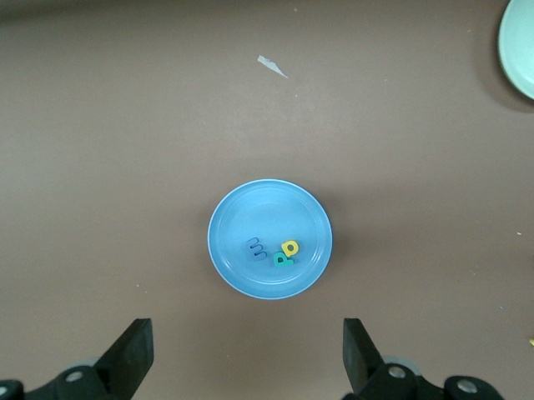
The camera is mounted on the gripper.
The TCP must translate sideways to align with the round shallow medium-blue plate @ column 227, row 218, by 58 millimeters to the left.
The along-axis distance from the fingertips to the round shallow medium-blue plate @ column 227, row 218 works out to 360 millimeters.
